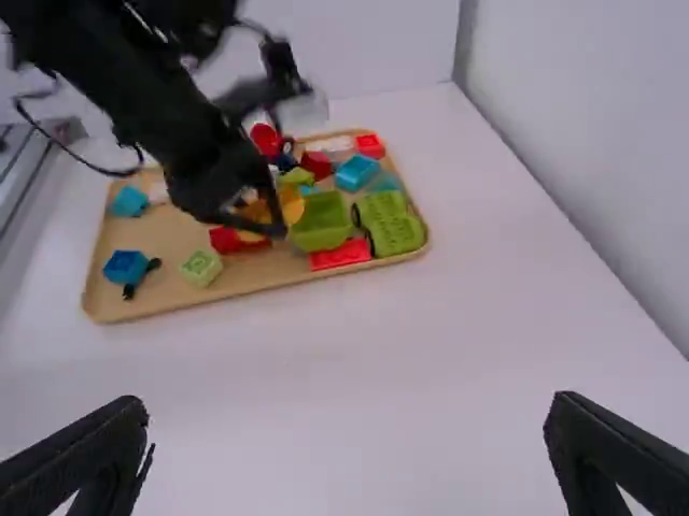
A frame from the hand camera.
1. Please work out how wide the green box-shaped block at pixel (x=201, y=268) is. (in millimetres)
It measures about 39 mm.
2. Tell me which of the green box-shaped block at pixel (x=201, y=268) and the tray at pixel (x=166, y=233) sits nearer to the lens.
The green box-shaped block is nearer the lens.
3. How far is the tray at pixel (x=166, y=233) located from the green box-shaped block at pixel (x=201, y=268) (millimetres)?
It's about 107 mm.
